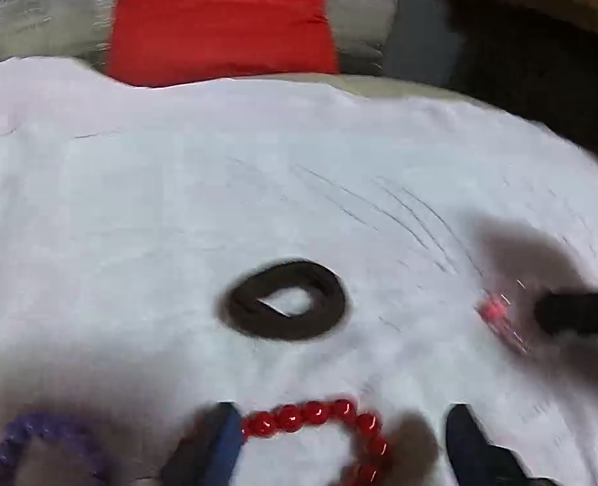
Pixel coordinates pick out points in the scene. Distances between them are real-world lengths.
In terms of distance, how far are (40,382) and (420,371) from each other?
0.148 meters

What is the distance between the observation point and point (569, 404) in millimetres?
129

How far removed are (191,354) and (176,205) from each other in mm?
106

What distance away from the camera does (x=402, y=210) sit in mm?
228

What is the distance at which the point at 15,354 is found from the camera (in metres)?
0.133

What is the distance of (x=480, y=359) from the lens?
0.145 metres

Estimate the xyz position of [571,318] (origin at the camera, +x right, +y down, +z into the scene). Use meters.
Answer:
(0.117, 0.029, 0.141)

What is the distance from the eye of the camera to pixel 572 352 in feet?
0.499

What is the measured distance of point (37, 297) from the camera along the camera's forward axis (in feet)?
0.525

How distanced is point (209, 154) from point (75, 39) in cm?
70.8

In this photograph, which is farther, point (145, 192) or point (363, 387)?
point (145, 192)

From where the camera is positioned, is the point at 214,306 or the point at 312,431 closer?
the point at 312,431

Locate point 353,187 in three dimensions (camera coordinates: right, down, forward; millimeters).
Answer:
(33, -35, 244)

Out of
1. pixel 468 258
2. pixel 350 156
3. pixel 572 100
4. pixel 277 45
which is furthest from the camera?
pixel 572 100

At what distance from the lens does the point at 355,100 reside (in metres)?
0.404

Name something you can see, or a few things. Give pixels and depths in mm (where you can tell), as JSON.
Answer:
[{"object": "dark brown fabric hair tie", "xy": [285, 302]}, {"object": "glossy red beaded bracelet", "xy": [314, 474]}, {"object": "pale pink textured towel", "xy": [145, 200], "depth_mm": 227}, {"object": "purple beaded bracelet", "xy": [45, 464]}]

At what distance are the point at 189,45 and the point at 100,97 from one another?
0.800 ft

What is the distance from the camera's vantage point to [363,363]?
0.459 ft
